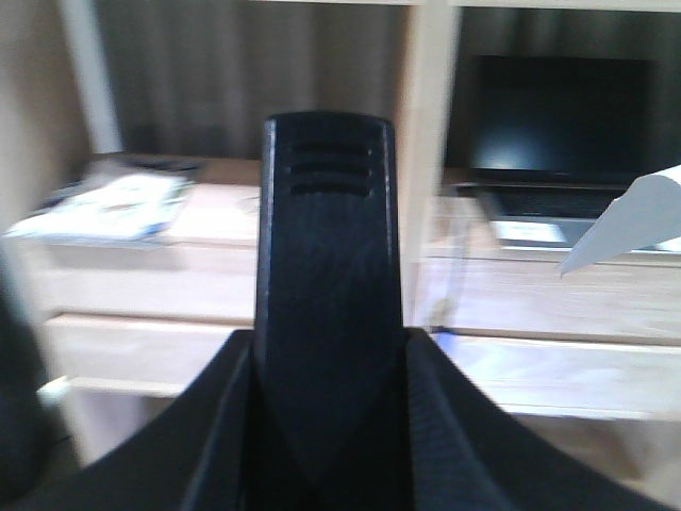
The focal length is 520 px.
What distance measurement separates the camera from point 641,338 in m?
0.818

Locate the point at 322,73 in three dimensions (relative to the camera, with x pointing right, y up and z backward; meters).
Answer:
(-0.010, 0.304, -0.987)

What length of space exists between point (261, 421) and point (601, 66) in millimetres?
977

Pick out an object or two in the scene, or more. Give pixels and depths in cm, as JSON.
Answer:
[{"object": "stapler", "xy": [328, 234], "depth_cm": 11.5}]

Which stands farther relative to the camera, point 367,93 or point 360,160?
point 367,93

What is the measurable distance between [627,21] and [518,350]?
60.5cm

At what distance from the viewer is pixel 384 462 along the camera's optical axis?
100mm

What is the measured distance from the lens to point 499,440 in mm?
72

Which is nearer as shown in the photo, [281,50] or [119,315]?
[119,315]

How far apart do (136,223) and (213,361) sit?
704 millimetres

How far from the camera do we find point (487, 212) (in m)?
0.802

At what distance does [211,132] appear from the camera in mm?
1048

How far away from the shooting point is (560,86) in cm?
89.4

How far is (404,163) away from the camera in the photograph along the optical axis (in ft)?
2.156

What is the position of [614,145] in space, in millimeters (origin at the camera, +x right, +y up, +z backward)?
(492, 155, -905)

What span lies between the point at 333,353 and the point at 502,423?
1.51 inches

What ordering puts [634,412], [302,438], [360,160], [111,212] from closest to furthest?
[302,438] → [360,160] → [111,212] → [634,412]

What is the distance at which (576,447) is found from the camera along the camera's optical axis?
113.5cm
